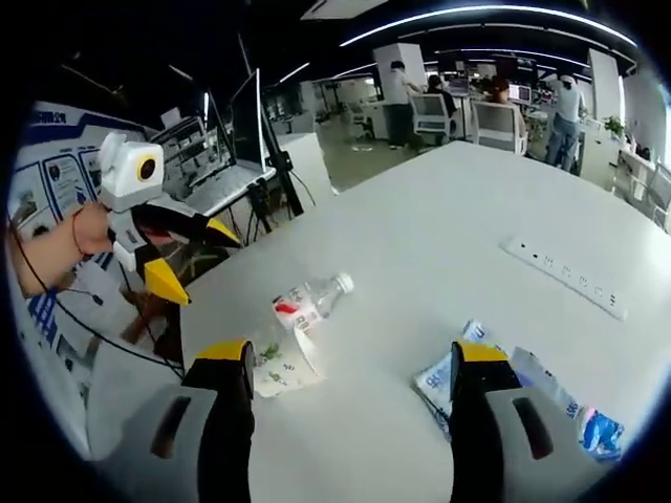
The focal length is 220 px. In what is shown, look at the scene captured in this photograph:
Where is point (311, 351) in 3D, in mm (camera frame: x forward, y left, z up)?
(271, 48, -146)

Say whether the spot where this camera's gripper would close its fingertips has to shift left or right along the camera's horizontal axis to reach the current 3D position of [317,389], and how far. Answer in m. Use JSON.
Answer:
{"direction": "left", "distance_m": 0.049}

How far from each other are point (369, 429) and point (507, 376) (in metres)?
0.20

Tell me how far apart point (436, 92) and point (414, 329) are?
9.640 feet

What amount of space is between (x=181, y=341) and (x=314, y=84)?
5.25 metres

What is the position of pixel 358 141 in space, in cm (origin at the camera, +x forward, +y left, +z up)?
(408.5, -20.5, 203.3)

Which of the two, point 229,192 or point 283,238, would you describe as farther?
point 283,238

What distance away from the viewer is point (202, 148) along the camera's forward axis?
10.775 ft

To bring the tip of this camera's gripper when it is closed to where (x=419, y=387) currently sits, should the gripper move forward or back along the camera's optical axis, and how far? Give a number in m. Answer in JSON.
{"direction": "forward", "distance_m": 0.064}

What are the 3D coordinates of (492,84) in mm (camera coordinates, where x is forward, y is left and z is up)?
(1262, -1294, 1431)

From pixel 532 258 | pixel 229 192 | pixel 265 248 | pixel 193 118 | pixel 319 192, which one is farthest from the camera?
pixel 193 118

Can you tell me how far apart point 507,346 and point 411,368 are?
12.4 centimetres

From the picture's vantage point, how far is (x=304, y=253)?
450 mm

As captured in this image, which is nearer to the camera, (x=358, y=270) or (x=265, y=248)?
(x=358, y=270)

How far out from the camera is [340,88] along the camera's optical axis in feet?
13.14

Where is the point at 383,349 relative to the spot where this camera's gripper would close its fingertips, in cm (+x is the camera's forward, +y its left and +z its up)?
(12.7, -3.4, -7.8)

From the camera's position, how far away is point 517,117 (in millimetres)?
1271

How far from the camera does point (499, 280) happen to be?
11.12 inches

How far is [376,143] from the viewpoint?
3828 mm

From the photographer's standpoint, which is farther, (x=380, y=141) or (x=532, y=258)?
(x=380, y=141)

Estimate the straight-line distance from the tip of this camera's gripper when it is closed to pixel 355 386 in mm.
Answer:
149

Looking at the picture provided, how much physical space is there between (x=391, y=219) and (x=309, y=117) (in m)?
2.64

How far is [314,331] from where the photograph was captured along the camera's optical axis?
0.30m

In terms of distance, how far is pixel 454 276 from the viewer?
316 mm

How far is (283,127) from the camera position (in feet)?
10.01

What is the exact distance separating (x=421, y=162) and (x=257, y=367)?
75.4cm

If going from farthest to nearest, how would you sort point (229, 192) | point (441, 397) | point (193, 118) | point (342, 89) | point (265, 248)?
point (342, 89) > point (193, 118) > point (265, 248) > point (229, 192) > point (441, 397)
